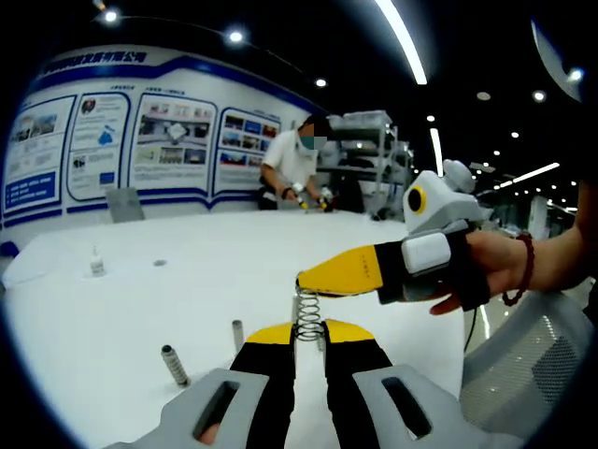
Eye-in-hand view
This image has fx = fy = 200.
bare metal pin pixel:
(236,334)
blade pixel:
Not visible
